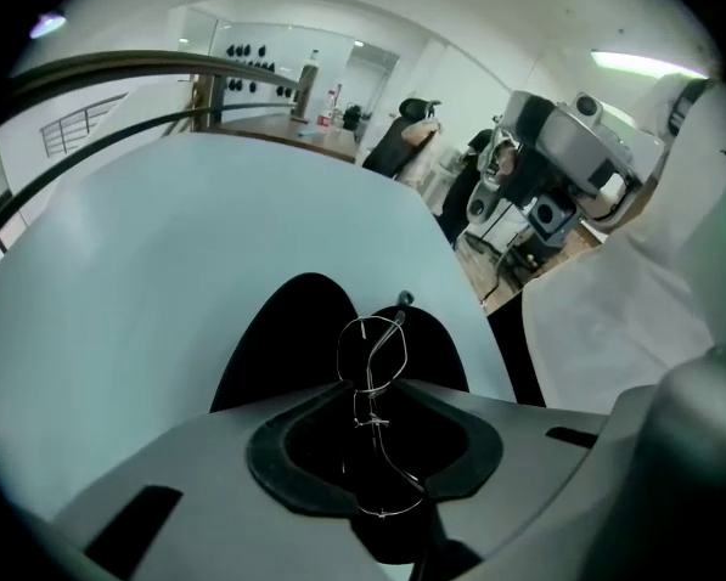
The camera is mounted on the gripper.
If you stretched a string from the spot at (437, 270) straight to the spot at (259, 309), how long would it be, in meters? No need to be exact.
Around 0.24 meters, point to point.
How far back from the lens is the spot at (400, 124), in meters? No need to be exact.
I'd say 0.87 meters.
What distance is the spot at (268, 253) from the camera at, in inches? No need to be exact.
7 inches.
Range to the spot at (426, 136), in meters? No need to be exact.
I'd estimate 0.72 meters.
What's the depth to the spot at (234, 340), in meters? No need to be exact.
That's 0.12 meters.
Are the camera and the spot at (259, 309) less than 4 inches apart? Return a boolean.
False
